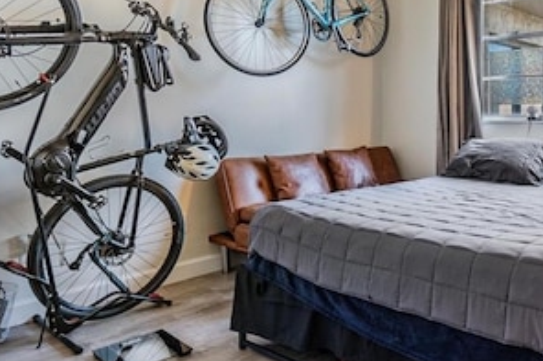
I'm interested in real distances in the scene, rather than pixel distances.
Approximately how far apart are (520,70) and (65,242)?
3387 mm

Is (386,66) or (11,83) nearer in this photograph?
(11,83)

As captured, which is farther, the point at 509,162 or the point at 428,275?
the point at 509,162

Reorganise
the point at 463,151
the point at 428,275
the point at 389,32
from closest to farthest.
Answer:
the point at 428,275
the point at 463,151
the point at 389,32

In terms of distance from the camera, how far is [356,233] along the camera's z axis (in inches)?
81.3

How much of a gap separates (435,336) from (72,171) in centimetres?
194

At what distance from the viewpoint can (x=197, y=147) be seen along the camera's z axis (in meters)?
2.97

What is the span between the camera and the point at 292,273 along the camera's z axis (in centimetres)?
232

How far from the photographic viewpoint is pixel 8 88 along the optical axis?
313cm

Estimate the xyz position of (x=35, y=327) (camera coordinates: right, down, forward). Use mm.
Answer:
(-1175, 743, 3172)

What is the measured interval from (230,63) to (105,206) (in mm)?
1261

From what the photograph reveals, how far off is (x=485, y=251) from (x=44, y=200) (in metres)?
2.53

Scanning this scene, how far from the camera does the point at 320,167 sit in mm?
4048

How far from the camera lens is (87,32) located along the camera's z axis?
9.35 feet

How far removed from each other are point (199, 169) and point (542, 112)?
2.60 m

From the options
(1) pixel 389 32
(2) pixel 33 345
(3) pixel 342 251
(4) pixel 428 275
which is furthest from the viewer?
(1) pixel 389 32

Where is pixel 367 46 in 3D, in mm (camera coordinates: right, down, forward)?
(871, -1210, 4567)

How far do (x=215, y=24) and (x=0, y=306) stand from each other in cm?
207

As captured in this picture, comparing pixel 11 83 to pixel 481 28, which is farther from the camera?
pixel 481 28

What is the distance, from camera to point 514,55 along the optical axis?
12.8ft

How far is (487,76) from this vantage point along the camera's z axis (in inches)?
162

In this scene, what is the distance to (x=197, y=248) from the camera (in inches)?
153

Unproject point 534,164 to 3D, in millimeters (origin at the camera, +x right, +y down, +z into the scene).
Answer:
(1710, -97, 3146)
